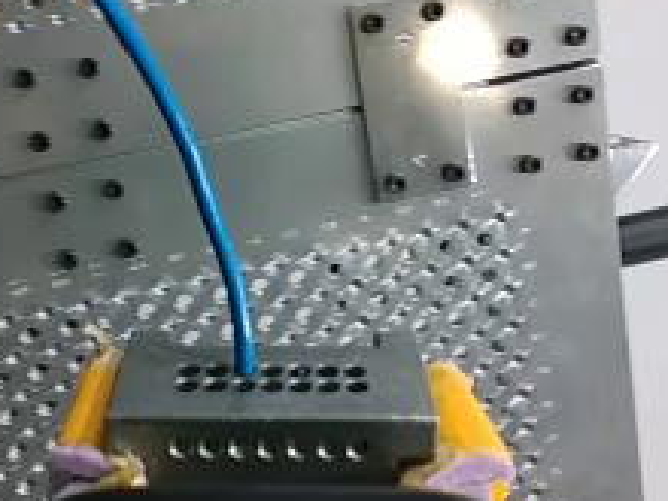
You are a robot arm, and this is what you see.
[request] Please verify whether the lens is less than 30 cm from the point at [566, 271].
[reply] No.
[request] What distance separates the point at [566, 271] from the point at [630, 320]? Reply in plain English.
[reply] I'd say 6.7 cm.
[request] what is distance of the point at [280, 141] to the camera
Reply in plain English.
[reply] 45.6 cm, roughly.
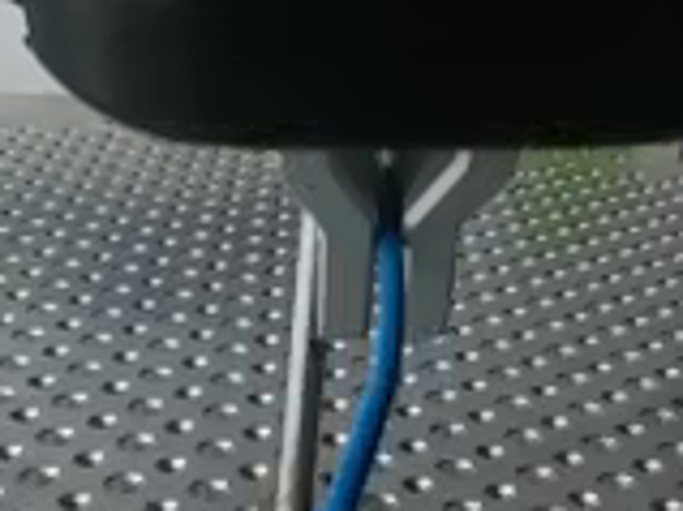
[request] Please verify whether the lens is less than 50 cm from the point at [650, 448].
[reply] Yes.
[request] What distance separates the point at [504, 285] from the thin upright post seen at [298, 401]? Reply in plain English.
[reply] I'd say 19.5 cm.
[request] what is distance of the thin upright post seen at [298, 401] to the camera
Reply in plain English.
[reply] 27.1 cm, roughly.
